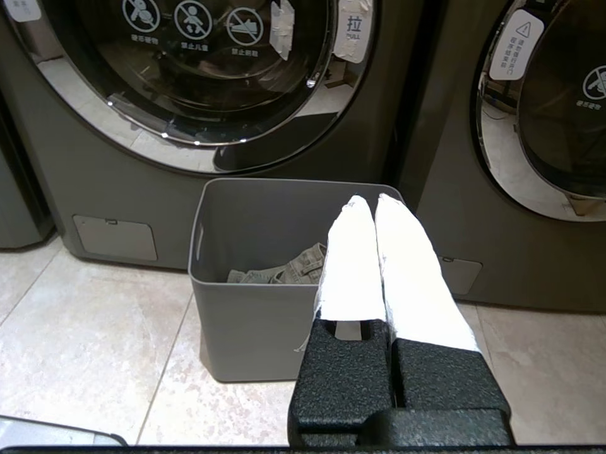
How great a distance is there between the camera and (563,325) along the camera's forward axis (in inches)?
36.86

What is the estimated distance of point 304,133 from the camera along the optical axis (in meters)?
0.72

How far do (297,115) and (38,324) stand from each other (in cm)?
65.5

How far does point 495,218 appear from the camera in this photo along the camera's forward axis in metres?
0.78

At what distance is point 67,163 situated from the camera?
79.6cm

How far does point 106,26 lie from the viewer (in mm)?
631

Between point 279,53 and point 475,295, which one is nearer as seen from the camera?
point 279,53

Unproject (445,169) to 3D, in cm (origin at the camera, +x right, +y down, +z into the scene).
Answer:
(26.3, -10.7, 73.5)

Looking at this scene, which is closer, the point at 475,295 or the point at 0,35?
the point at 0,35

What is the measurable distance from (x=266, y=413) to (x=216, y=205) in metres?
0.39

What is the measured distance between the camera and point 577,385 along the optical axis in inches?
32.07

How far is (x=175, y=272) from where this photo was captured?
0.97 metres

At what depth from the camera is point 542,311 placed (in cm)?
96.0

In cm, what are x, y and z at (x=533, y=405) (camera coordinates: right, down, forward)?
(46.2, 35.9, 77.4)

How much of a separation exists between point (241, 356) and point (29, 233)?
1.949ft

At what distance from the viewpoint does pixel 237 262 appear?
887mm

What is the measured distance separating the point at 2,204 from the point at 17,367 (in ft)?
1.11

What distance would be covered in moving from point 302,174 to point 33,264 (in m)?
0.66

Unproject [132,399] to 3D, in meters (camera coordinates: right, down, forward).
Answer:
(-0.298, 0.304, 0.742)

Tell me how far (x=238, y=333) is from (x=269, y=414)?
7.33 inches
